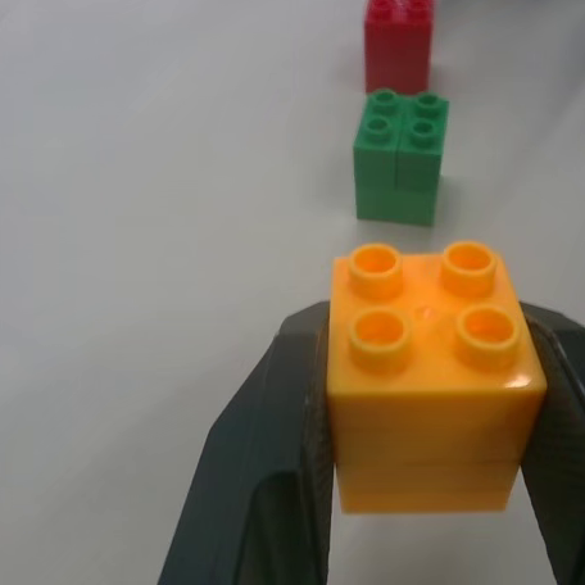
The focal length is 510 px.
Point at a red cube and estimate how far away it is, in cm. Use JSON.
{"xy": [398, 36], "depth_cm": 22.2}
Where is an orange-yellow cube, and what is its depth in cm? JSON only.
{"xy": [432, 372], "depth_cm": 7.2}
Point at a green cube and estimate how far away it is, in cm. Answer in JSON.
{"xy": [400, 157], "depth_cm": 17.6}
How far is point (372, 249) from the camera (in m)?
0.09
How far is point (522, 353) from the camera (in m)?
0.07
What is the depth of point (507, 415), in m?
0.07
